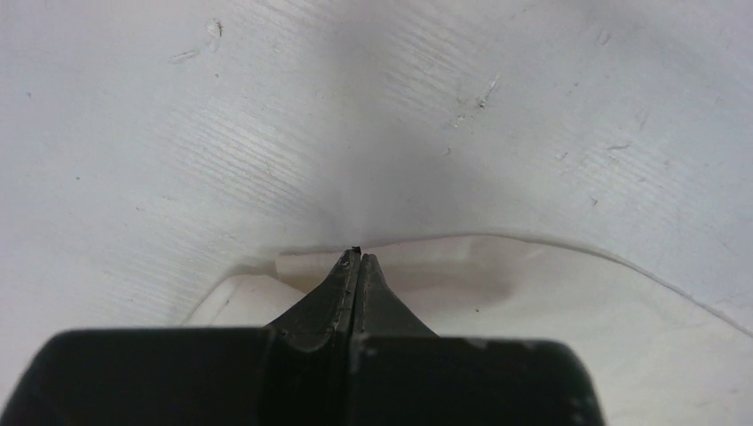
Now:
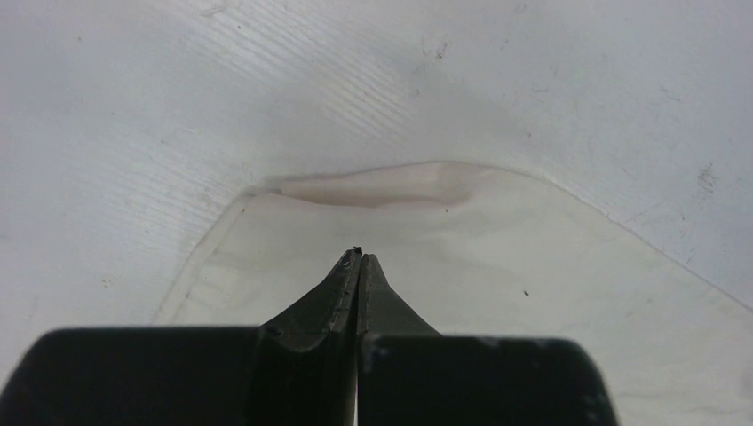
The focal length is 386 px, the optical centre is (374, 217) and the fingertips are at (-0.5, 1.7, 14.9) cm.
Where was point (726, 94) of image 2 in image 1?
out of view
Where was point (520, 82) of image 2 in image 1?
[591, 136]
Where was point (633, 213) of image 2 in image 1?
[727, 293]
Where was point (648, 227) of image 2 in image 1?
[747, 310]
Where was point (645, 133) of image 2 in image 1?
out of view
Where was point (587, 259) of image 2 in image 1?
[656, 345]
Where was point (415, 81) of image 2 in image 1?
[445, 137]
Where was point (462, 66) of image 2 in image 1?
[510, 117]
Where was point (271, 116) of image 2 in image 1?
[263, 180]
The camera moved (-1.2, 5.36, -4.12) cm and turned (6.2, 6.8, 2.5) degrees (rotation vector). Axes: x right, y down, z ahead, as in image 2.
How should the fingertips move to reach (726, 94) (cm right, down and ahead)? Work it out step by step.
In image 1: out of view, so can't triangulate
Estimated depth ≈ 22.4 cm
Right of the camera ≈ 20.8 cm
Down from the camera ≈ -7.3 cm
Offset = (right, down, depth) - fingertips = (20.8, -7.3, 22.4) - (-0.5, 1.7, 14.9) = (21.3, -9.0, 7.5) cm
Between the fingers? no
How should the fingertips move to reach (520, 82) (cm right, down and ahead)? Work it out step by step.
In image 1: (591, 136)
Lens distortion: small
Without the rotation = (591, 136) rotated by (-6.2, -6.8, -2.5) degrees = (529, 174)
Disparity in y = 174 - 82 = 92 px
Pixels from centre = 174 - 217 = -43 px
Depth = (focal length · move down - pixels from centre · move ahead) / disparity = (386 · 5.36 - (-43) · (-4.12)) / 92 = (2068.96 - 177.16) / 92 = 1891.8 / 92 = 20.6 cm
Right of the camera ≈ 7.9 cm
Down from the camera ≈ -7.3 cm
Offset = (right, down, depth) - fingertips = (7.9, -7.3, 20.6) - (-0.5, 1.7, 14.9) = (8.4, -9.0, 5.7) cm
Between the fingers? no
